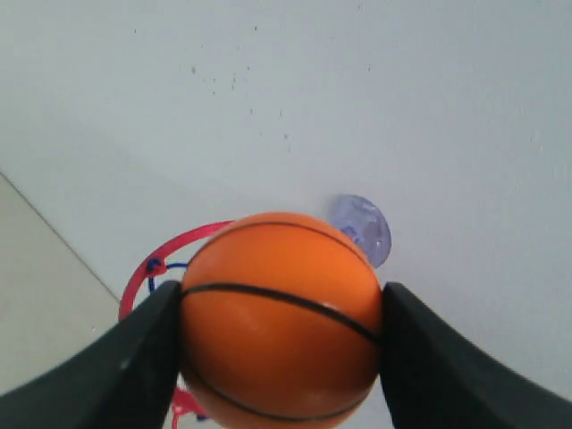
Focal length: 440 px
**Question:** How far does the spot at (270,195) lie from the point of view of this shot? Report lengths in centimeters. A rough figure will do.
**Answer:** 29

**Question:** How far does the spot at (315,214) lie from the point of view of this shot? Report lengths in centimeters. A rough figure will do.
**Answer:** 27

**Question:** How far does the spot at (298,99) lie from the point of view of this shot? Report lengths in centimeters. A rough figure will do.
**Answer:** 25

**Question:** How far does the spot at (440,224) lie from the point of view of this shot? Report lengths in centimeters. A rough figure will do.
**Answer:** 21

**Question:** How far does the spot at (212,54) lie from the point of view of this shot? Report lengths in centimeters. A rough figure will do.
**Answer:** 30

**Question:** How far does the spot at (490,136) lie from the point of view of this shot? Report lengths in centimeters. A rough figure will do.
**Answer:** 19

